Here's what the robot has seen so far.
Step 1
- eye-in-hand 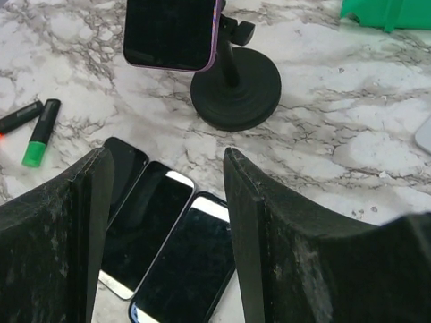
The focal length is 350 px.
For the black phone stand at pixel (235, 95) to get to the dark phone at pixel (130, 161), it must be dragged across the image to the left.
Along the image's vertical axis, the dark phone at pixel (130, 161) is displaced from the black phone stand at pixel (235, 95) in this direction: down.
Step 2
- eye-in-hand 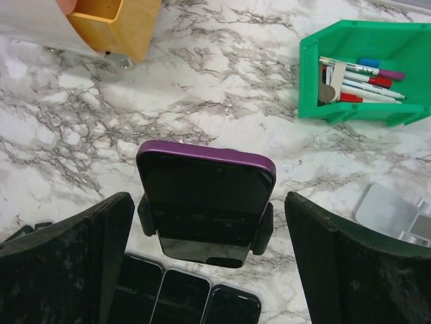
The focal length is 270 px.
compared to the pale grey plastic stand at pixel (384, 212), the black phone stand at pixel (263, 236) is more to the left in this shot.
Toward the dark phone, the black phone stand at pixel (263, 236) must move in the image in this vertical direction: down.
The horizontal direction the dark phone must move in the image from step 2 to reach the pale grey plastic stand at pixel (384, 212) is right.
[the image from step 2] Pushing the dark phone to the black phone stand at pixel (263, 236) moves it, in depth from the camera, closer
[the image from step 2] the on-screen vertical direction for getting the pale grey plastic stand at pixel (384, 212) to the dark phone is down
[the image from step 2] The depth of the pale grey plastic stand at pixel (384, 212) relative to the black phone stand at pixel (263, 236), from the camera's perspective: farther.
